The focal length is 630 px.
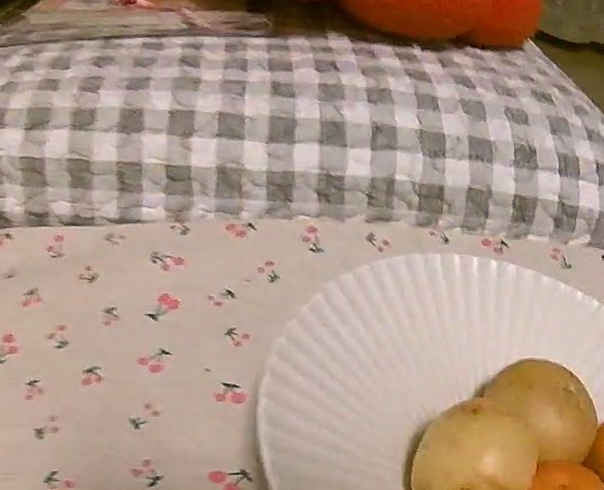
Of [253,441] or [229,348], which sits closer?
[253,441]

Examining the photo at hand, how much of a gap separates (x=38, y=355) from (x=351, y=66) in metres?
0.26

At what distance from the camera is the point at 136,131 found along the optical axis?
1.163ft

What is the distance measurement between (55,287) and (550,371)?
0.812 feet

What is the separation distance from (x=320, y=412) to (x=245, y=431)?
55 millimetres

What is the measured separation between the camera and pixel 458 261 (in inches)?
11.07

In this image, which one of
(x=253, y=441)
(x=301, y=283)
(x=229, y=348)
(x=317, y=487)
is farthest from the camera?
(x=301, y=283)

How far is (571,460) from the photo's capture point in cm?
21.0

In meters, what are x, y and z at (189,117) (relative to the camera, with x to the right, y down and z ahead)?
(-0.067, -0.076, 0.360)

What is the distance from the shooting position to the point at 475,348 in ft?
0.88

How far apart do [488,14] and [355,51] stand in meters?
0.12

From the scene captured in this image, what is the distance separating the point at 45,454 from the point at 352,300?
5.75 inches

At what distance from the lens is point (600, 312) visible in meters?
0.28

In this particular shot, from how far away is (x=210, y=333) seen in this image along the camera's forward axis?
299mm

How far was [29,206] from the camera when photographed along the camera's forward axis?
0.35 metres

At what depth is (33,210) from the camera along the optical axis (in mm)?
355

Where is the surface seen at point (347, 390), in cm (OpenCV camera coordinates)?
(1.7, 5.4, 22.9)

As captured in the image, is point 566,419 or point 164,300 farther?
point 164,300

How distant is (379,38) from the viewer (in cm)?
45.9

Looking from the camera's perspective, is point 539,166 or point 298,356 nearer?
point 298,356

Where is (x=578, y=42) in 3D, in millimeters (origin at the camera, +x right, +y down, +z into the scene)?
(890, -729, 1898)

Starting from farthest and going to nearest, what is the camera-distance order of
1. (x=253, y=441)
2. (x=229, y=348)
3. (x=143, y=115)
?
(x=143, y=115), (x=229, y=348), (x=253, y=441)

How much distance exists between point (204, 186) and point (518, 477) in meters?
0.24
